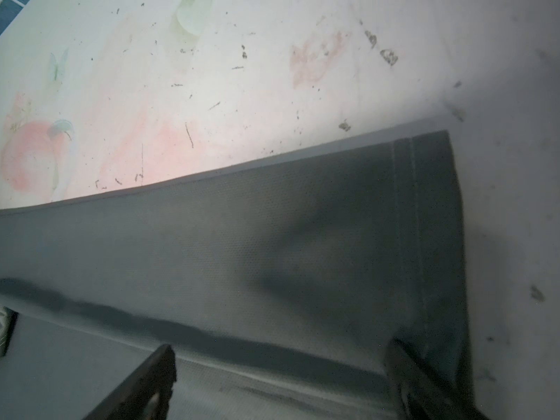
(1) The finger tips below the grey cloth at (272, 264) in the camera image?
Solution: Yes
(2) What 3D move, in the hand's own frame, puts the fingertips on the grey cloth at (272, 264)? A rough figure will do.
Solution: Left by 0 cm, up by 2 cm, forward by 3 cm
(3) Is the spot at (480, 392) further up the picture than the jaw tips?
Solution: No
